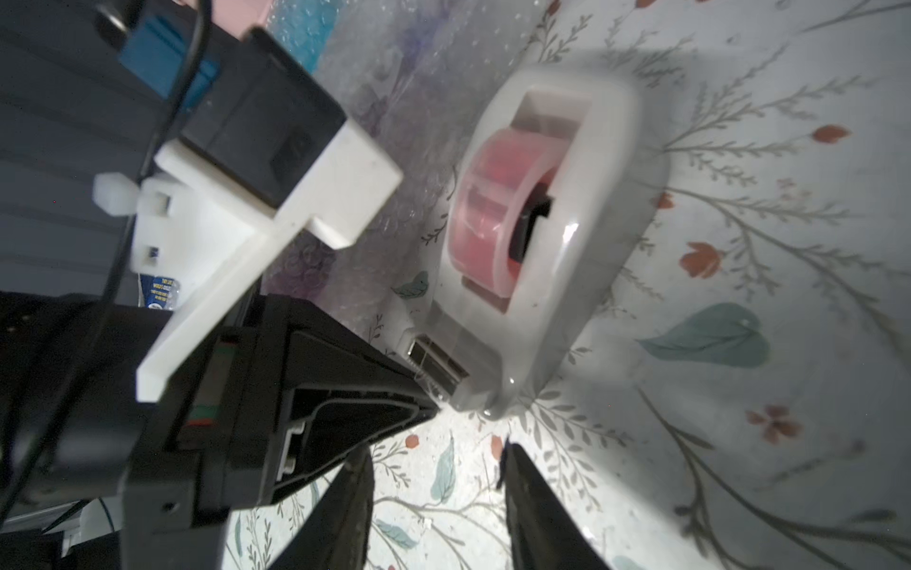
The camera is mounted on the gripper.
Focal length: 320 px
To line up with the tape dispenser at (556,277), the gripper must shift right.
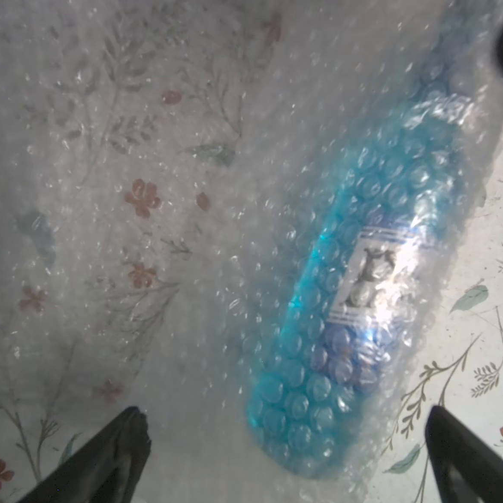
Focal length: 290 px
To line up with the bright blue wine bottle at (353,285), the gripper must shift right.
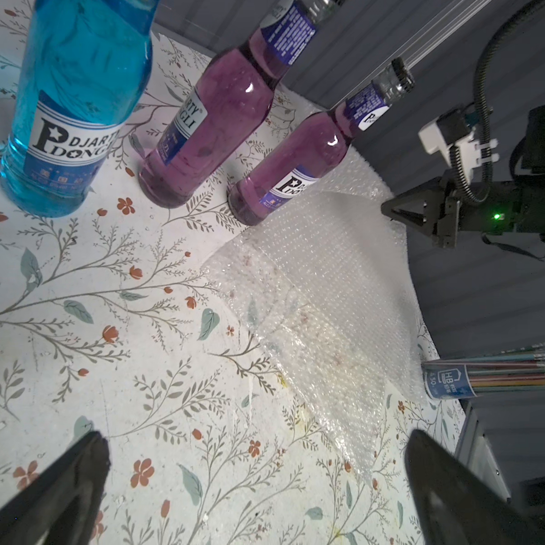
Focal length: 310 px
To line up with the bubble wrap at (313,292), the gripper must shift right.
